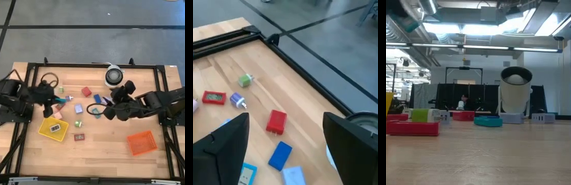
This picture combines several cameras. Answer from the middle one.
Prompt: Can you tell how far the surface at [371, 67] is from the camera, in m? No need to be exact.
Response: 2.2 m

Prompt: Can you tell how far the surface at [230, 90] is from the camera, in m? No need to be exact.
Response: 0.5 m

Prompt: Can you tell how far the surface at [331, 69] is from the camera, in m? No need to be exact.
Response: 2.1 m

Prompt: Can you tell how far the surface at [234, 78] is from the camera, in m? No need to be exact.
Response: 0.5 m

